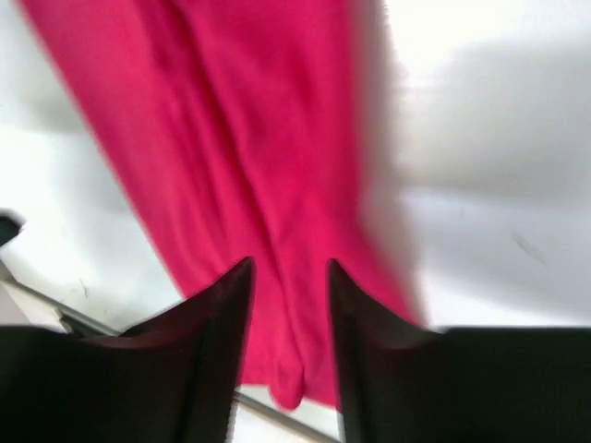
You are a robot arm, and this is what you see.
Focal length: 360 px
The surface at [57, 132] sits 11.4 inches from the camera.
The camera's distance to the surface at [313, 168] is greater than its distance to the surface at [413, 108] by 1.4 inches.
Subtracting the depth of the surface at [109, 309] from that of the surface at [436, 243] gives -11.3 inches.
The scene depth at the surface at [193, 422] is 2.9 inches.
